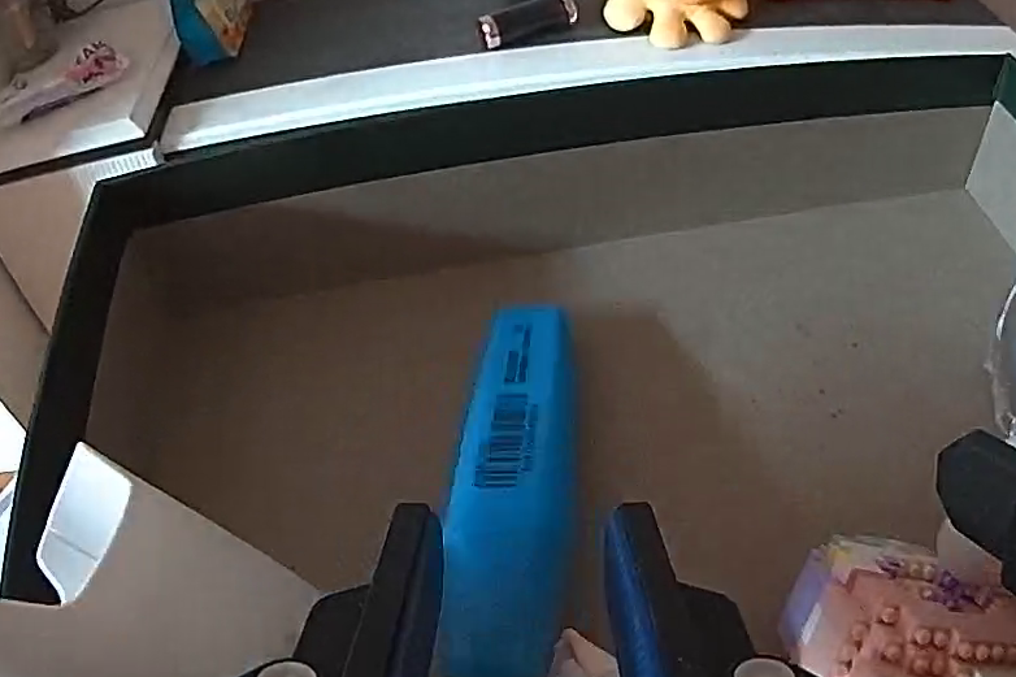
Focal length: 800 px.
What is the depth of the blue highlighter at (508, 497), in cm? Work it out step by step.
True size ≈ 2.6 cm
Edges: (447, 496), (574, 500)
Apparent size = sqrt((574 - 447)^2 + (500 - 496)^2) = 127 px
Depth = focal length * true size / apparent size = 800 * 2.6 / 127 = 16.4 cm
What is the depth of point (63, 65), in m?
0.904
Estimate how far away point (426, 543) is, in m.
0.106
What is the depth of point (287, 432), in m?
0.192
